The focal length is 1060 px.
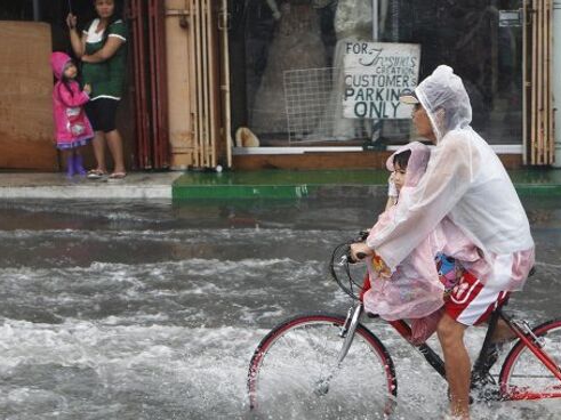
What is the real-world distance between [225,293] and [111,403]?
213cm

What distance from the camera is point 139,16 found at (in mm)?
11884

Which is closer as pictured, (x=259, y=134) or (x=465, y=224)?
(x=465, y=224)

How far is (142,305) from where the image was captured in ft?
23.8

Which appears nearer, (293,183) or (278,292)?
(278,292)

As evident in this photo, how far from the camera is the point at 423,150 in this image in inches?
185

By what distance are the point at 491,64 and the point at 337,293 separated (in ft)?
18.9

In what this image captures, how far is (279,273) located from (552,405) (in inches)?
134

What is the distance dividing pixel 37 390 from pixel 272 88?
7.47m

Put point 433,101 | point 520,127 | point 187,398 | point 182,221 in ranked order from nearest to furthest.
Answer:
point 433,101
point 187,398
point 182,221
point 520,127

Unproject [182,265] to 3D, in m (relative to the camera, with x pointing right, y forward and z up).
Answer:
(-0.77, 8.37, -0.44)

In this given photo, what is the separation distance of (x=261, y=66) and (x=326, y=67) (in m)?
0.78

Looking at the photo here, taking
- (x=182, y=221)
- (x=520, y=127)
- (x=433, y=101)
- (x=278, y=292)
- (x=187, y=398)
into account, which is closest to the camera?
(x=433, y=101)

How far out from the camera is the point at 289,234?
947 cm

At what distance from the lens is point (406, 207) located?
4.52 meters

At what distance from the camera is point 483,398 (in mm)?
4894

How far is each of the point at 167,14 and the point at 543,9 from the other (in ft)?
13.7

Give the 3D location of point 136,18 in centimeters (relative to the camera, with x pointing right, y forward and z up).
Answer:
(-160, 1190, 213)

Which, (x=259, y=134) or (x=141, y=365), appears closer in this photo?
(x=141, y=365)

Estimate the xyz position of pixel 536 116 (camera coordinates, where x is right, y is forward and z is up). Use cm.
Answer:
(285, 1173, 104)

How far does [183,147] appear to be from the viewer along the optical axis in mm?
12253

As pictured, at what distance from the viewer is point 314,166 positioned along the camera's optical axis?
12611 mm

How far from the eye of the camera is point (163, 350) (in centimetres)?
626
